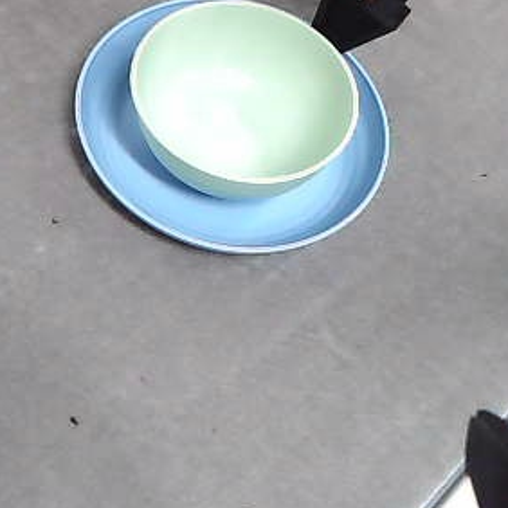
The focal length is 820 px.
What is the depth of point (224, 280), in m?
0.483
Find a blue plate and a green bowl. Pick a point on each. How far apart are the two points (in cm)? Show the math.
Blue plate: at (285, 222), depth ≈ 50.4 cm
Green bowl: at (245, 96), depth ≈ 55.2 cm
Gap in the image plane ≈ 8.9 cm
Depth gap = 55.2 - 50.4 = 4.8 cm
Total distance = sqrt(gap in the image plane^2 + depth gap^2) = sqrt(8.9^2 + 4.8^2) = 10.1 cm
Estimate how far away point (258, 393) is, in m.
0.450
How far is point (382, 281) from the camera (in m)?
0.497
